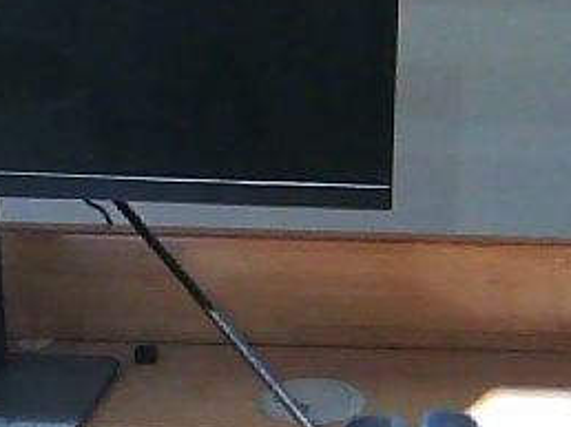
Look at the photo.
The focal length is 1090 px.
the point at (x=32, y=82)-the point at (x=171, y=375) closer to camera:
The point at (x=32, y=82)
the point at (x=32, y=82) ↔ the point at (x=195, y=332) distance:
26.4 centimetres
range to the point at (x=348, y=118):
55.2 centimetres
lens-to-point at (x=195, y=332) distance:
77.7 centimetres
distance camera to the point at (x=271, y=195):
56.5 centimetres
